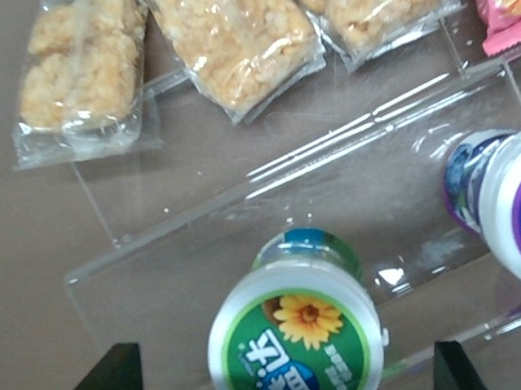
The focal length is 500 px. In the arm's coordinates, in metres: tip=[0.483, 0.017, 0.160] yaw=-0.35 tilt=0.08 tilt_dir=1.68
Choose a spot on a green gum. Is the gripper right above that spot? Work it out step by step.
Green gum: at (296, 350)
Spot straight below the gripper: (292, 347)
Gap right in the image ≈ 0.002 m
Gap up in the image ≈ 0.002 m
Image right, in the arm's axes = (cos(yaw), sin(yaw)) = (cos(-0.35), sin(-0.35)) = (0.939, -0.343)
Image up, in the arm's axes = (-sin(yaw), cos(yaw)) = (0.343, 0.939)
Move = gap right * image right + gap up * image up = 0.002 * (0.939, -0.343) + 0.002 * (0.343, 0.939) = (0.003, 0.001) m
New position = tip + move = (0.483, 0.017) + (0.003, 0.001) = (0.486, 0.018) m
Distance to move = sqrt(0.003^2 + 0.001^2) = 0.003 m
Lined up (within 0.02 m)? 0.003 < 0.02, so yes
